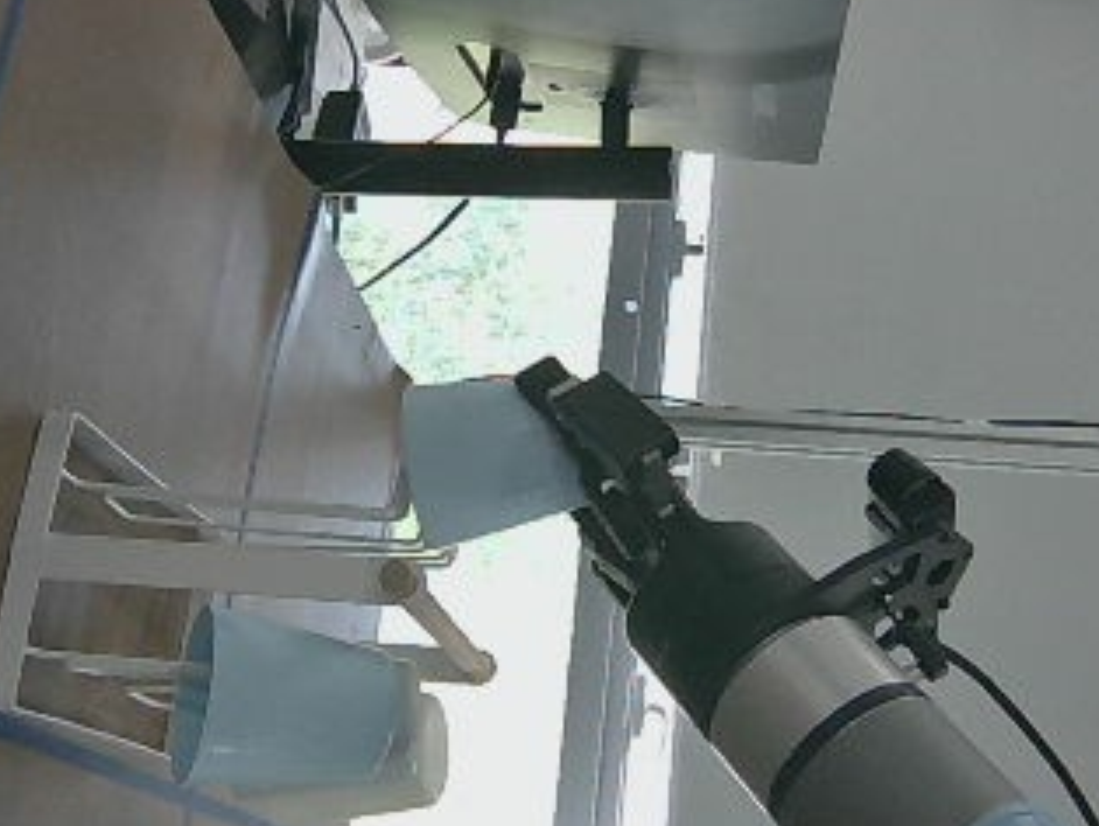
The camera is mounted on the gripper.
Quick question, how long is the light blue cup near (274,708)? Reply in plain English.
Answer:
Somewhere around 3.7 inches.
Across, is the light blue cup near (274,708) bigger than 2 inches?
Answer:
yes
